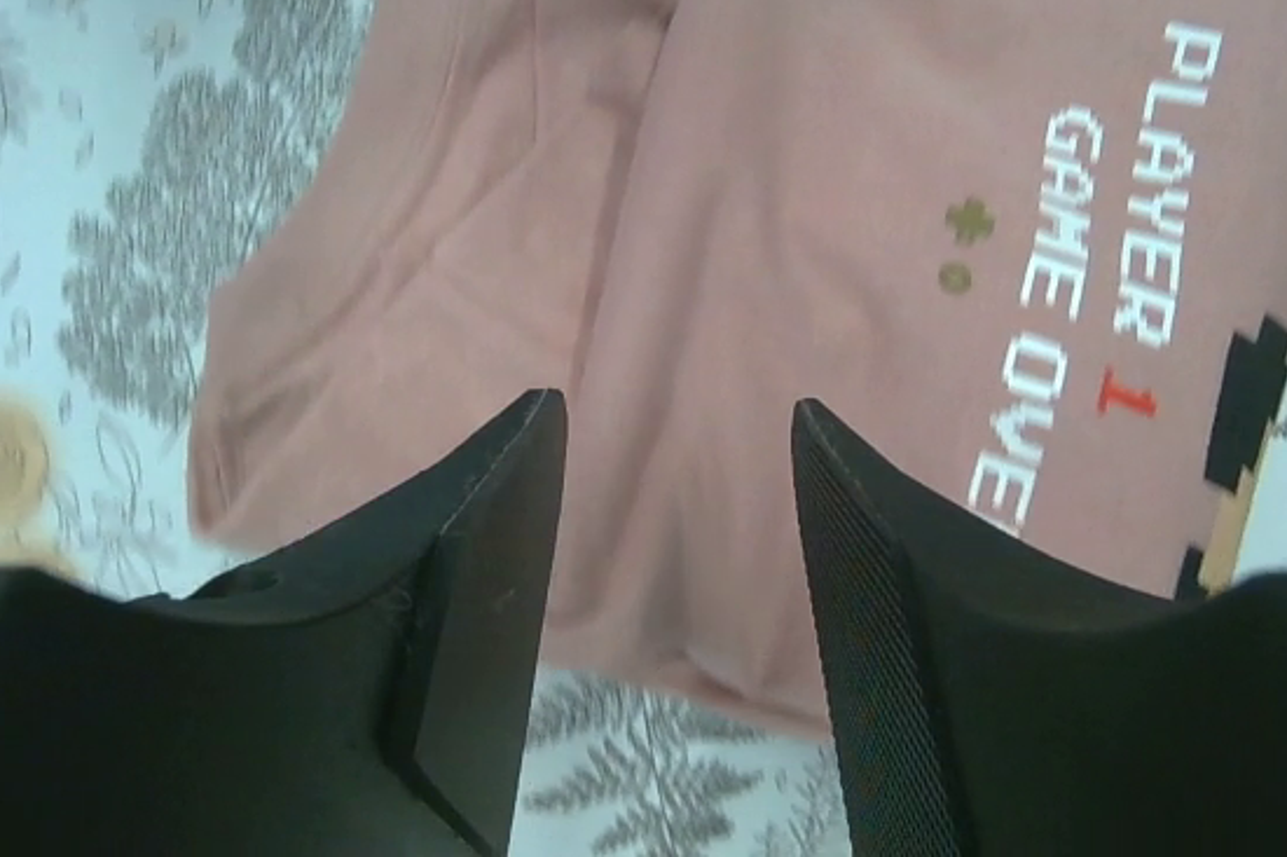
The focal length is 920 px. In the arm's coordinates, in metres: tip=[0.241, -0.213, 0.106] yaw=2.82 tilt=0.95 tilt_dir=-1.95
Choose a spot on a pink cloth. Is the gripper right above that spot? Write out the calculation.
Pink cloth: pixel (965, 160)
Going straight down, the gripper lands at: (648, 399)
Gap right in the image ≈ 0.074 m
Gap up in the image ≈ 0.056 m
Image right, in the arm's axes = (cos(yaw), sin(yaw)) = (cos(2.82), sin(2.82)) = (-0.949, 0.316)
Image up, in the arm's axes = (-sin(yaw), cos(yaw)) = (-0.316, -0.949)
Move = gap right * image right + gap up * image up = 0.074 * (-0.949, 0.316) + 0.056 * (-0.316, -0.949) = (-0.088, -0.030) m
Target = tip + move = (0.241, -0.213) + (-0.088, -0.030) = (0.153, -0.243) m
Length of the move = sqrt((-0.088)^2 + (-0.030)^2) = 0.093 m
Lined up (within 0.02 m)? 0.093 >= 0.02, so no
